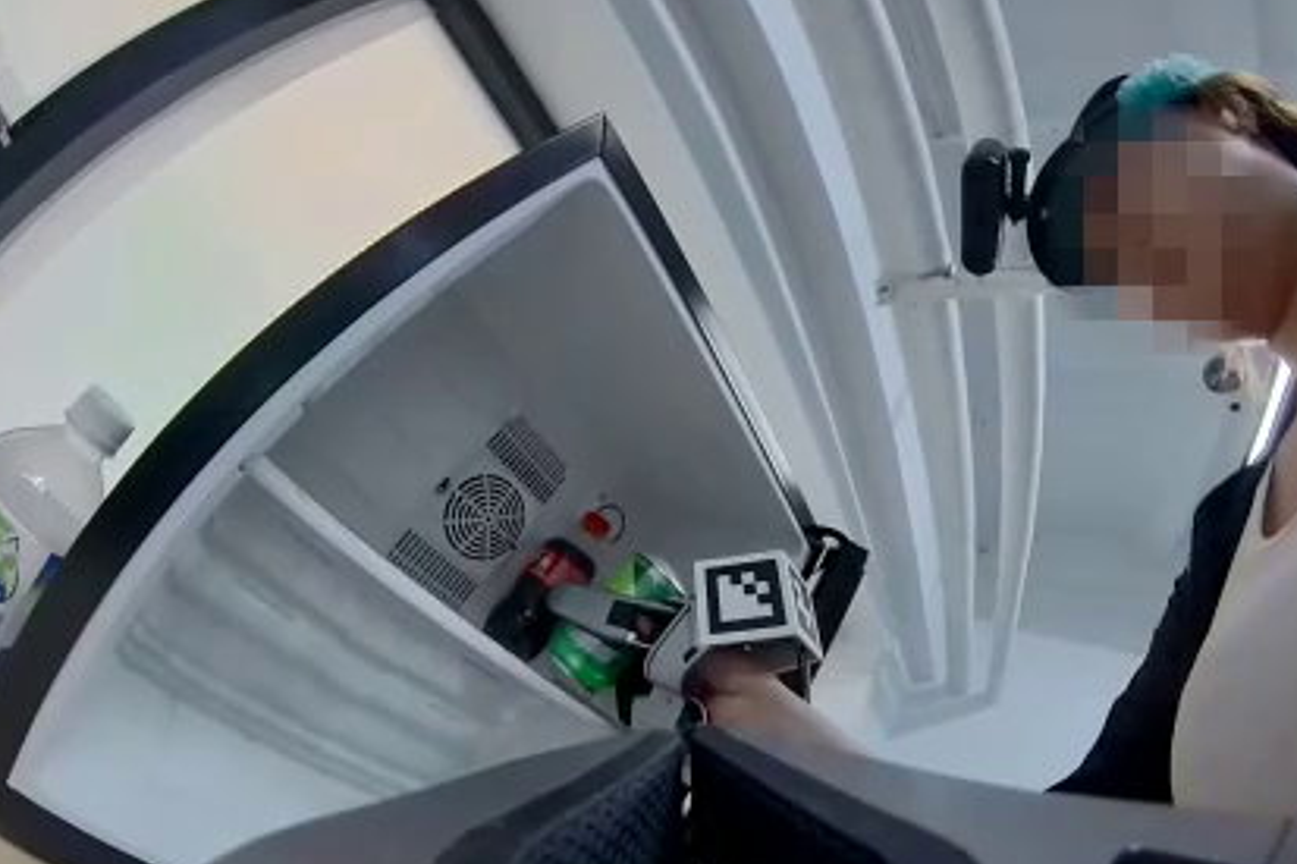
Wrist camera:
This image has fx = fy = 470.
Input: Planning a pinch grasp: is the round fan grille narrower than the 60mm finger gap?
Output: No.
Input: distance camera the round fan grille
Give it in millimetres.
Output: 414mm.
